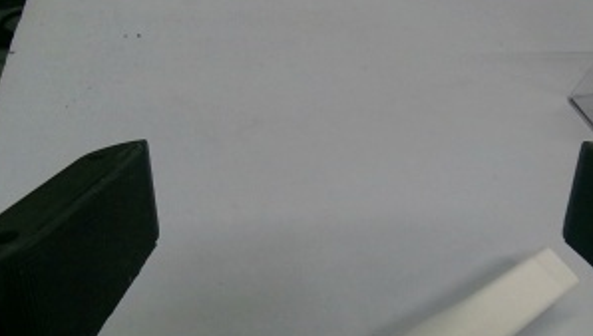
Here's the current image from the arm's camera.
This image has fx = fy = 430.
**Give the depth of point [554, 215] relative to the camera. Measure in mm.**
217 millimetres

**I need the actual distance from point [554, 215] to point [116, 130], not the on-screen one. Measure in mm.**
228 millimetres

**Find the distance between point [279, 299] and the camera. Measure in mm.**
175 millimetres

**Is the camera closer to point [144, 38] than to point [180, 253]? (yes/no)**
no

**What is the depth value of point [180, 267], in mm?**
178 millimetres

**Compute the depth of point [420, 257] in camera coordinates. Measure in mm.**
193 millimetres

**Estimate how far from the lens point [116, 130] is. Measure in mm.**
218 millimetres

